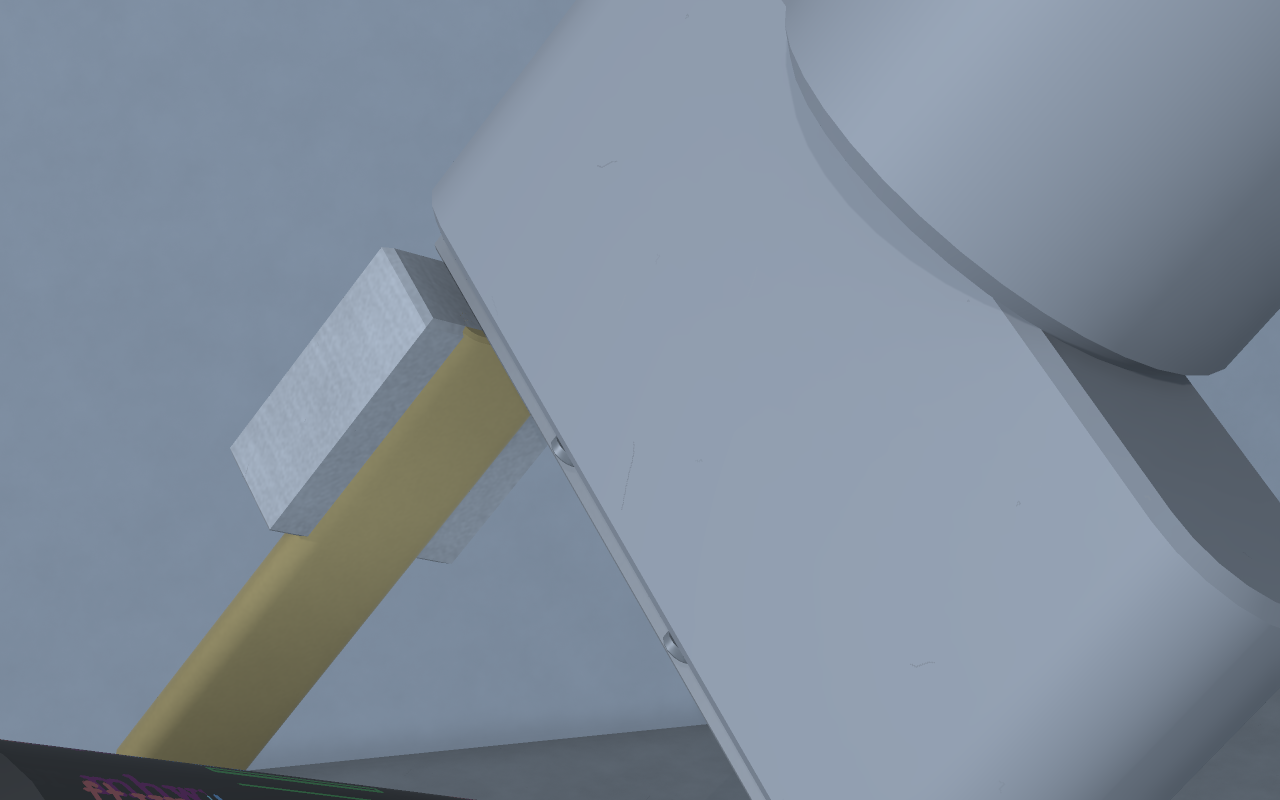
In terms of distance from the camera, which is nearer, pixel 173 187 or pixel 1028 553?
pixel 1028 553

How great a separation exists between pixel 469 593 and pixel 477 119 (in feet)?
1.66

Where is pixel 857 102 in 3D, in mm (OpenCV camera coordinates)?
(24, -33, 378)

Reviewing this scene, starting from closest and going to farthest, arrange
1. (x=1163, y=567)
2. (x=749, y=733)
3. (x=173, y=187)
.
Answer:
(x=1163, y=567)
(x=749, y=733)
(x=173, y=187)

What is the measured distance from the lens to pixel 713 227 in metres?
0.42

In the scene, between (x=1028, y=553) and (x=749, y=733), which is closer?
(x=1028, y=553)

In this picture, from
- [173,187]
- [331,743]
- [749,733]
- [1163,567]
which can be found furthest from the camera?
[331,743]

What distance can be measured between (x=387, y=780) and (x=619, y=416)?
3.15 meters

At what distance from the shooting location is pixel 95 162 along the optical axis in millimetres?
3324

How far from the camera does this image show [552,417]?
0.43m

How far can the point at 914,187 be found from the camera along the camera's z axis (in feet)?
1.23

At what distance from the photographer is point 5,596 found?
3442 millimetres

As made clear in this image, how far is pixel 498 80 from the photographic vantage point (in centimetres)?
339.2

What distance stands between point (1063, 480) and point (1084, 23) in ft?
0.16

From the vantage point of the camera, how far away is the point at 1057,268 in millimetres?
373

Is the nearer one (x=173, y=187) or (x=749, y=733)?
(x=749, y=733)

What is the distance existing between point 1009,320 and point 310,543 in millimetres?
128

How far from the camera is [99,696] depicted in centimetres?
349.9

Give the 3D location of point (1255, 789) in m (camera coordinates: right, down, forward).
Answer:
(0.633, 0.400, 3.512)

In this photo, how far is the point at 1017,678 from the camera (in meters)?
0.37

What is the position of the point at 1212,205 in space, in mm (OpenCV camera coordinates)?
(62, -21, 369)

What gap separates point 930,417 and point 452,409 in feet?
0.31

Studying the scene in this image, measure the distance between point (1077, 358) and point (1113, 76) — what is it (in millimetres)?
34
